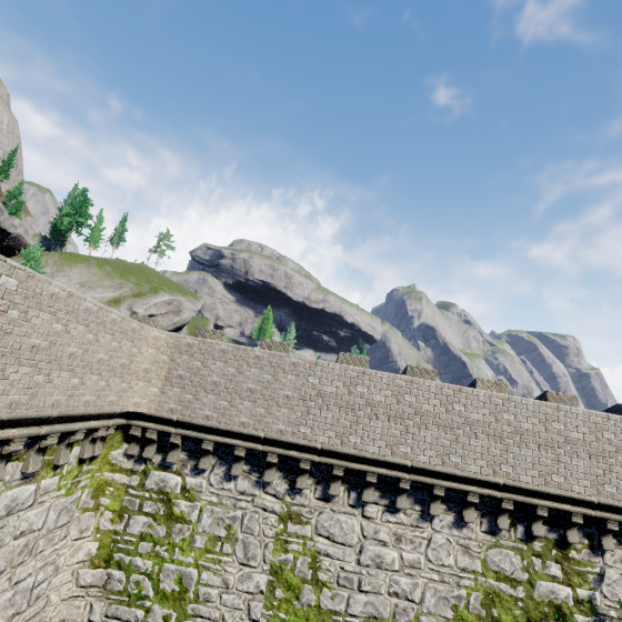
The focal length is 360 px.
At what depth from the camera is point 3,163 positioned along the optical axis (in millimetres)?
59918

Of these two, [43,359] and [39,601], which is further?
[39,601]

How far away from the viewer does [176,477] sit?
10.8 metres

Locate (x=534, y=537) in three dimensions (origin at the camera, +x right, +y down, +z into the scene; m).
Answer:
(6.57, 6.66, 10.66)

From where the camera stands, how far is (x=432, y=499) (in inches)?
422

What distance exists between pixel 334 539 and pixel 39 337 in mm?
9363

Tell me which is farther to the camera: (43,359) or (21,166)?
(21,166)

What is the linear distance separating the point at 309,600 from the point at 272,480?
3.34 metres

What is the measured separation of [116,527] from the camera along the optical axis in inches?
409

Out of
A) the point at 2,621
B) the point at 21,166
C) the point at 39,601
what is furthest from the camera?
the point at 21,166

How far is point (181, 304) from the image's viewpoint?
2167 inches

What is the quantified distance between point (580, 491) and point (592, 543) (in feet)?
5.43

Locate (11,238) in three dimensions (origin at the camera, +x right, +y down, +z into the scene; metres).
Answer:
(-36.32, -8.78, 42.18)

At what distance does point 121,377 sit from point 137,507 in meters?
4.08

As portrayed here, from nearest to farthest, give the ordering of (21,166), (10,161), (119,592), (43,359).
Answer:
(43,359) → (119,592) → (10,161) → (21,166)

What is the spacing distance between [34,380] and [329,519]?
8.55 metres

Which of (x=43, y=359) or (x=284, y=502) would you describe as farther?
(x=284, y=502)

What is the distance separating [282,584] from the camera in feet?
33.4

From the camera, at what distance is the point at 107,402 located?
933 centimetres

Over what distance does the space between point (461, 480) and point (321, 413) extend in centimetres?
450

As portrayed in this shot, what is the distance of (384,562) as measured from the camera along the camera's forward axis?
10.4 meters

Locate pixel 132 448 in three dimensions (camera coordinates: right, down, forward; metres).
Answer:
(-5.48, 4.21, 10.79)

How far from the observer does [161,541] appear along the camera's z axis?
1034 centimetres
